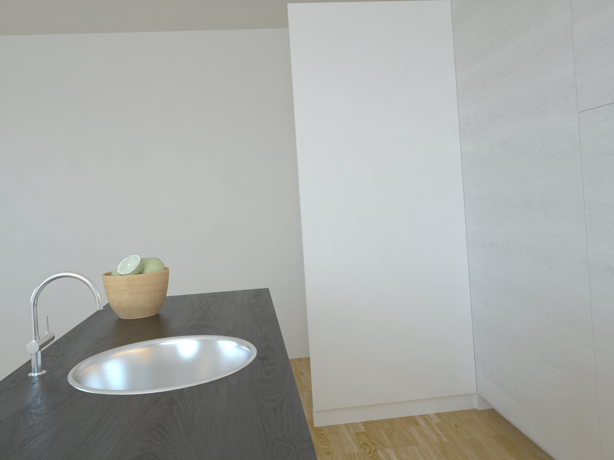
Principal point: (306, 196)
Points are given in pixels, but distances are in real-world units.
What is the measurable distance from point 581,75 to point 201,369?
5.53ft

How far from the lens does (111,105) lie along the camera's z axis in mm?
4188

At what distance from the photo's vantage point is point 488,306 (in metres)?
2.87

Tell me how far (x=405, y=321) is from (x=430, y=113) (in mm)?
1210

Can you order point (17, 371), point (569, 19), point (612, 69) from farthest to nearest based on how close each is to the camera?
point (569, 19), point (612, 69), point (17, 371)

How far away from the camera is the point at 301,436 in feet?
2.48

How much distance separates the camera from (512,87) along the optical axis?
2469mm

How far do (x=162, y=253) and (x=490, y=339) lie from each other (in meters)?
2.55

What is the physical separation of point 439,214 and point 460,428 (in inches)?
46.0

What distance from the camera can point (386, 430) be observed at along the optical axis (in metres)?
2.89

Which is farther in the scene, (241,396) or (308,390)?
(308,390)

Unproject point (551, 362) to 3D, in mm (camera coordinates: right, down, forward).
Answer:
(1058, 718, 2292)

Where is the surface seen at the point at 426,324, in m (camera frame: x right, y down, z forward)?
(0.69, 0.74, 3.06)

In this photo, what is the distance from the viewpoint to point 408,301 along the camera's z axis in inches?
120

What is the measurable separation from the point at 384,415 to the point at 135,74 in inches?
122

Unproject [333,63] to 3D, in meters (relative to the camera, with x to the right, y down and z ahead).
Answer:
(0.15, -0.76, 3.02)

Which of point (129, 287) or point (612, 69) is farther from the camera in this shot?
point (612, 69)

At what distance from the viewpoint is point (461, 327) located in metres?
3.09

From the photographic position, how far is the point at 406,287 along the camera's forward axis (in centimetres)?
305

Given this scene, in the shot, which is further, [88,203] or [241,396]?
[88,203]

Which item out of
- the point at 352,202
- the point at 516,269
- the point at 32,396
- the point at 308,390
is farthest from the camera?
the point at 308,390

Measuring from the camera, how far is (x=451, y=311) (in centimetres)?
308

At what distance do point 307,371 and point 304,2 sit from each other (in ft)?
8.91
